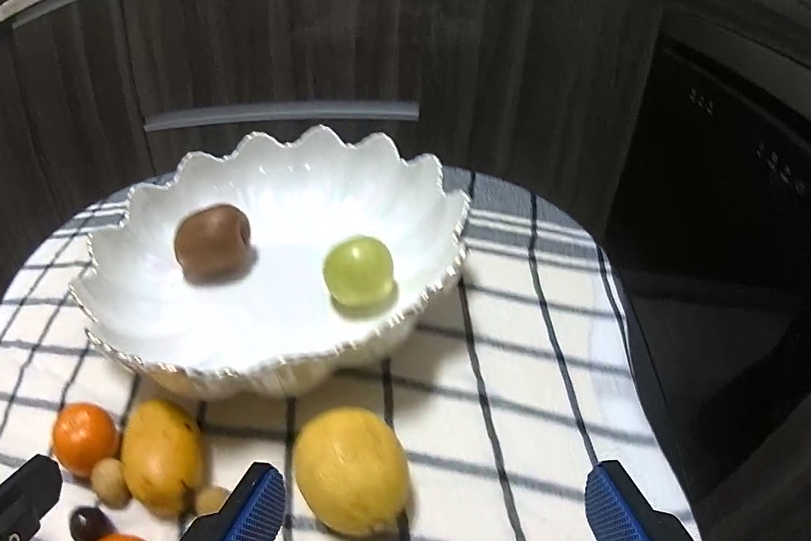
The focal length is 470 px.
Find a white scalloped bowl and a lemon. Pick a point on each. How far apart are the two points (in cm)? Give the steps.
White scalloped bowl: pixel (269, 330), depth ≈ 30.3 cm
Lemon: pixel (349, 460), depth ≈ 19.5 cm
Offset in the image plane ≈ 9.5 cm
Depth offset = 30.3 - 19.5 = 10.8 cm
Total distance = √(offset in the image plane² + depth offset²) = √(9.5² + 10.8²) = 14.4 cm
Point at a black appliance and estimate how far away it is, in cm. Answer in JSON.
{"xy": [769, 204], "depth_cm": 39.1}
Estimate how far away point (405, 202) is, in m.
0.36
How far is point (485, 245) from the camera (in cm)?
39.2
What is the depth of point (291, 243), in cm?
37.0
